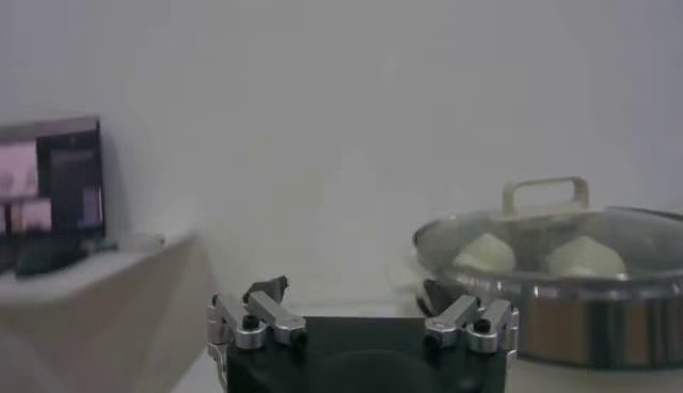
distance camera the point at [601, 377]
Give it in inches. around 10.8 inches
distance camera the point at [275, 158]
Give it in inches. around 29.5 inches
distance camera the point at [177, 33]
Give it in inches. around 29.3 inches
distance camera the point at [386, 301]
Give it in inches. around 29.5 inches
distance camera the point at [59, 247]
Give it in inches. around 21.7 inches
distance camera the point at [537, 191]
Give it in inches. around 26.8 inches
